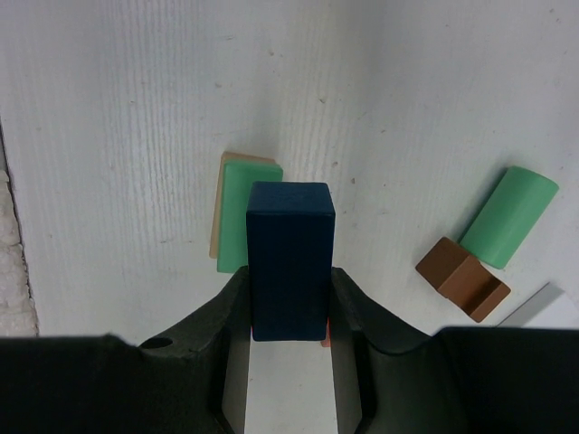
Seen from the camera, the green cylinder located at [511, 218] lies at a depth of 20.9 cm.
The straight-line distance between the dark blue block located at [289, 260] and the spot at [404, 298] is 14.6 cm.
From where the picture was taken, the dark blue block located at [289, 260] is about 13.0 cm away.
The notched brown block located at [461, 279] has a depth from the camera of 21.4 cm.
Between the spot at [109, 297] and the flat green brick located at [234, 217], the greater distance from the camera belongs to the spot at [109, 297].
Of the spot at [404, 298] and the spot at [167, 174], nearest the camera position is the spot at [167, 174].
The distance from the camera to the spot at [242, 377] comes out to 11.1 cm.
